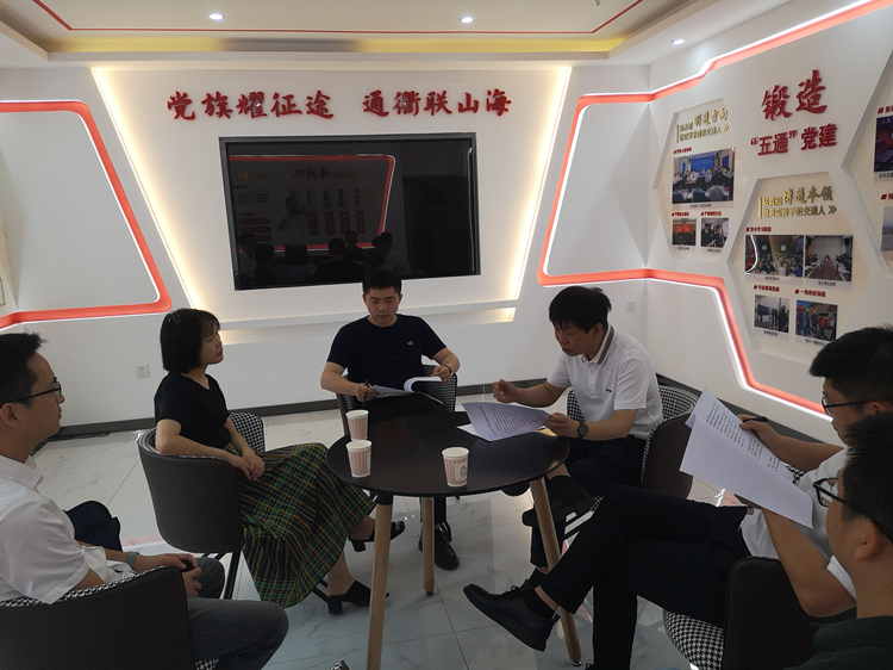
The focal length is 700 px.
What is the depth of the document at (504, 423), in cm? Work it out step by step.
Edge pixels: (463, 406), (548, 415)
Physical size ~ 30.2 cm
Size in the image = sqrt((548 - 463)**2 + (415 - 406)**2) = 85 px
Distance from the camera = focal length * physical size / size in the image = 700 * 30.2 / 85 = 248.7 cm
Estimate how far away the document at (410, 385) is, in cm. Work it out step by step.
Edge pixels: (377, 392), (441, 379)
Physical size ~ 27.6 cm
Size in the image = sqrt((441 - 377)**2 + (392 - 379)**2) = 65 px
Distance from the camera = focal length * physical size / size in the image = 700 * 27.6 / 65 = 297.2 cm
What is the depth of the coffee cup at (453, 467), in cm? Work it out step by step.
Edge pixels: (455, 447), (455, 487)
Physical size ~ 11.5 cm
Size in the image = 487 - 447 = 40 px
Distance from the camera = focal length * physical size / size in the image = 700 * 11.5 / 40 = 201.2 cm
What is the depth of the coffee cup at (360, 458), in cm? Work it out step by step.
Edge pixels: (358, 439), (358, 477)
Physical size ~ 11.4 cm
Size in the image = 477 - 439 = 38 px
Distance from the camera = focal length * physical size / size in the image = 700 * 11.4 / 38 = 210.0 cm
